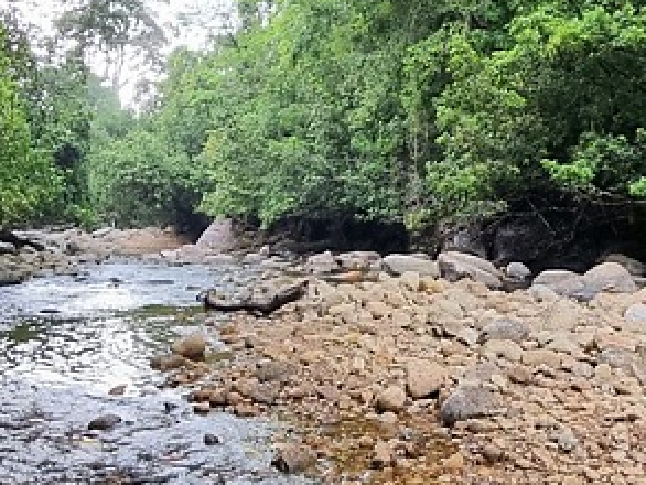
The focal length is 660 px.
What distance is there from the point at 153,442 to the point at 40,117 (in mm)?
14049

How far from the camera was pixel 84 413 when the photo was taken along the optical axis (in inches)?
176

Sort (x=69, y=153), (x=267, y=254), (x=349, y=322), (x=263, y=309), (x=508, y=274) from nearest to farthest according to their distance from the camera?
(x=349, y=322)
(x=263, y=309)
(x=508, y=274)
(x=267, y=254)
(x=69, y=153)

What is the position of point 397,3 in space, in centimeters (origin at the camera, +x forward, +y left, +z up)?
(1305, -154, 486)

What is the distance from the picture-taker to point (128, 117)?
129ft

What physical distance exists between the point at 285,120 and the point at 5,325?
41.7 feet

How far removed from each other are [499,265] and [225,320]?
20.9ft

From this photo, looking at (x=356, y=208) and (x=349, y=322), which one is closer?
(x=349, y=322)

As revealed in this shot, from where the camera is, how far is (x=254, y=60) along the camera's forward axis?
931 inches

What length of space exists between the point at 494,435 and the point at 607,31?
678 centimetres

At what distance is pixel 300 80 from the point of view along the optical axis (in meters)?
18.7

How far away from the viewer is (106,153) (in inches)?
1174

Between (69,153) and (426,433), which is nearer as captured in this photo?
(426,433)

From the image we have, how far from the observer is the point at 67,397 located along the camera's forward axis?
4.83m

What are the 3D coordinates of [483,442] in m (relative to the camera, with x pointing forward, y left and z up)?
(3.58, -0.88, -1.07)

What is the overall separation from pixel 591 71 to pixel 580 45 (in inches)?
27.8

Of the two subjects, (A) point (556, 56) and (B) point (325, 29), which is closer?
(A) point (556, 56)

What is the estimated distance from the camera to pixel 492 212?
1104cm

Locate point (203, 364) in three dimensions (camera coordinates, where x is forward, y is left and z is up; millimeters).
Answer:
(5676, 999, -1027)

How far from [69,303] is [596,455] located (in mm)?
7757

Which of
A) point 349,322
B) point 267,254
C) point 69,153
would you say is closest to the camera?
point 349,322

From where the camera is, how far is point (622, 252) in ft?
36.9

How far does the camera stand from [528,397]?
407 cm
